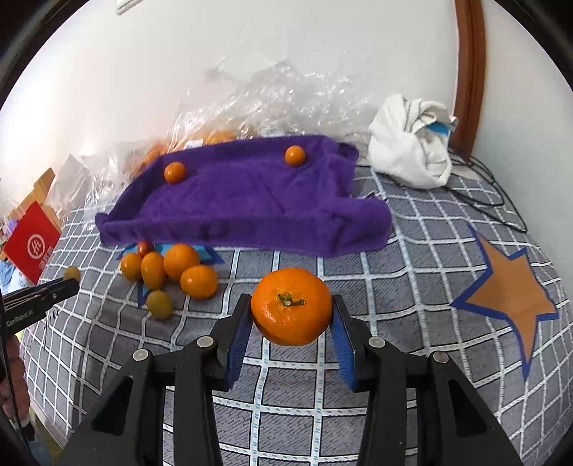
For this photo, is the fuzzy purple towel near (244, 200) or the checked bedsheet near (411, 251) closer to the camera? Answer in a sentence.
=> Measured from the camera, the closer of the fuzzy purple towel near (244, 200) and the checked bedsheet near (411, 251) is the checked bedsheet.
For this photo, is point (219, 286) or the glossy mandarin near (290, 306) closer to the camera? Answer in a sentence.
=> Measured from the camera, the closer of point (219, 286) and the glossy mandarin near (290, 306) is the glossy mandarin near (290, 306).
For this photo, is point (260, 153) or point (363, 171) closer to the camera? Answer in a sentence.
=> Measured from the camera, the closer of point (260, 153) and point (363, 171) is point (363, 171).
